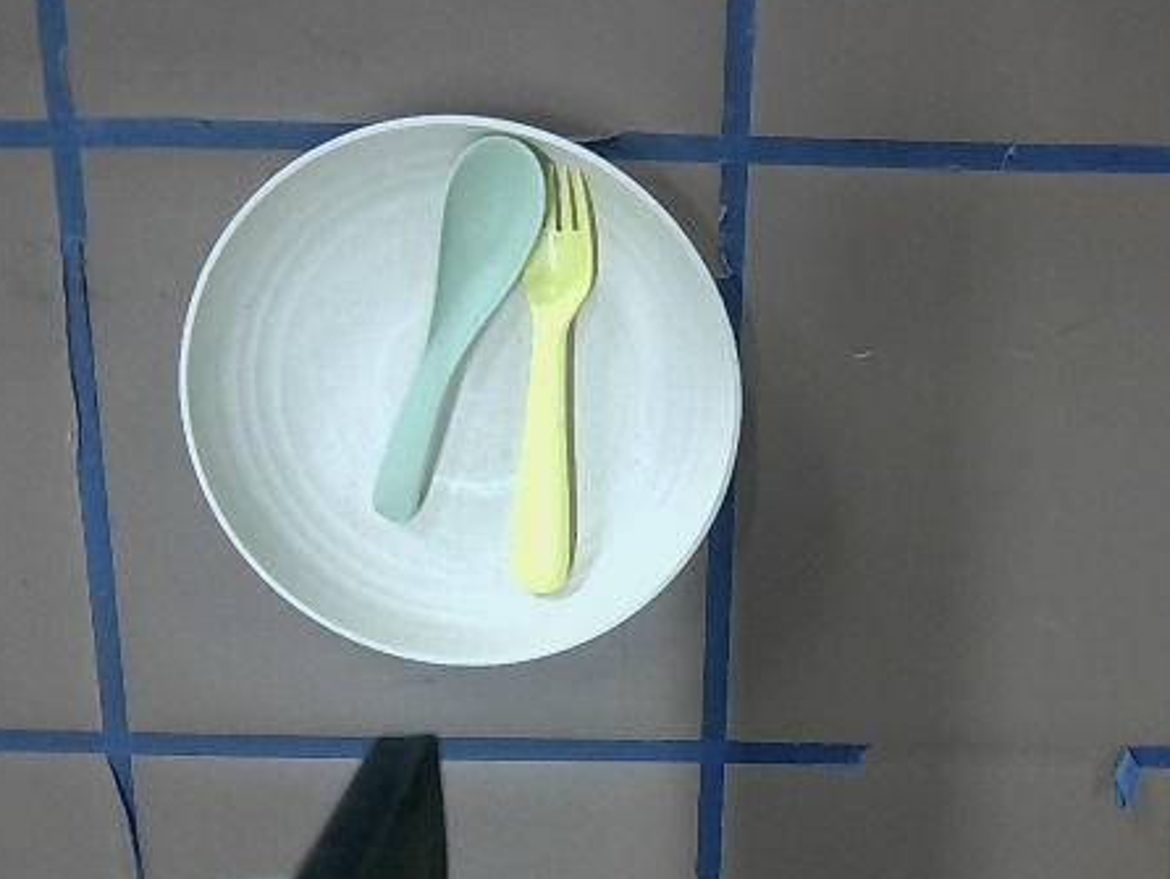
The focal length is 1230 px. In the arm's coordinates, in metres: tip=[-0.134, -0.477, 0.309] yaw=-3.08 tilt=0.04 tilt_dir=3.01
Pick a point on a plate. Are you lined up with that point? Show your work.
Plate: pixel (316, 287)
Going straight down, the gripper lands at: (734, 402)
Error right in the image ≈ -0.152 m
Error up in the image ≈ 0.043 m
Image right, in the arm's axes = (cos(yaw), sin(yaw)) = (cos(-3.08), sin(-3.08)) = (-0.998, -0.062)
Image up, in the arm's axes = (-sin(yaw), cos(yaw)) = (0.062, -0.998)
Move = error right × image right + error up × image up = -0.152 × (-0.998, -0.062) + 0.043 × (0.062, -0.998) = (0.154, -0.033) m
Goal = tip + move = (-0.134, -0.477) + (0.154, -0.033) = (0.020, -0.510) m
Distance to move = √(0.154² + (-0.033)²) = 0.157 m
Lined up (within 0.02 m)? 0.157 ≥ 0.02, so no
